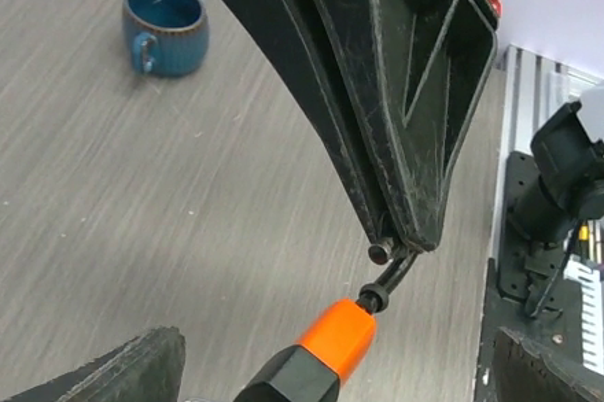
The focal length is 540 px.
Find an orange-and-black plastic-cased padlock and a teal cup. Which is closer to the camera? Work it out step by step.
Orange-and-black plastic-cased padlock: at (291, 395), depth: about 13.5 cm
Teal cup: at (164, 15), depth: about 56.5 cm
Depths: 13.5 < 56.5
Closer to the camera: orange-and-black plastic-cased padlock
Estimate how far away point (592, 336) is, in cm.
53.4
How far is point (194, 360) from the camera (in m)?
0.429
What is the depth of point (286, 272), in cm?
48.9
